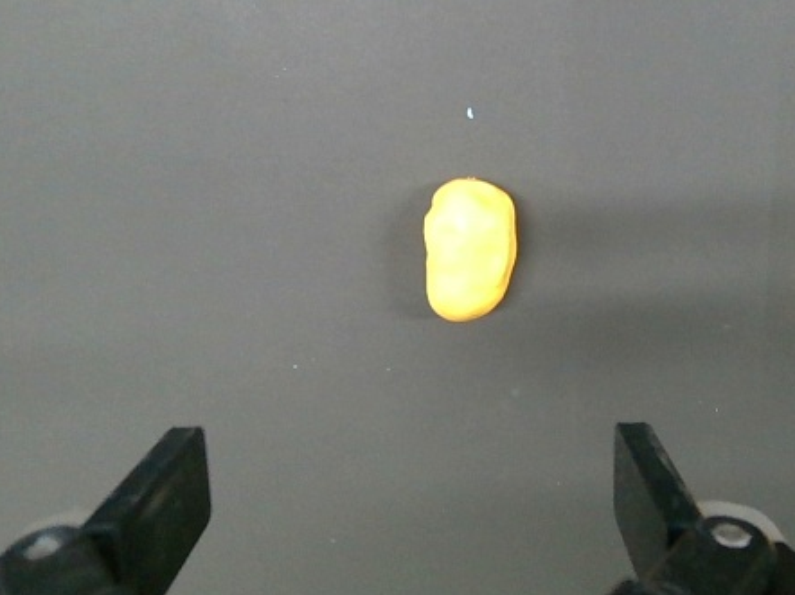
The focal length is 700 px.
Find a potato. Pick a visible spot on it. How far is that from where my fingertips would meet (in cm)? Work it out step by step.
Where the fingertips would meet: pixel (413, 470), depth ~ 16.4 cm
Potato: pixel (468, 248), depth ~ 42.2 cm
Forward = object depth - fingertip depth = 42.2 - 16.4 = 25.8 cm
Right of the fingertips ~ 1.7 cm
Down from the fingertips ~ -3.7 cm
Total distance = sqrt(forward**2 + right**2 + down**2) = sqrt(25.8**2 + 1.7**2 + (-3.7)**2) = 26.1 cm
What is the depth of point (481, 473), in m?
0.519
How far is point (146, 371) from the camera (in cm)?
50.3
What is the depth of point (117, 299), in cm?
49.3
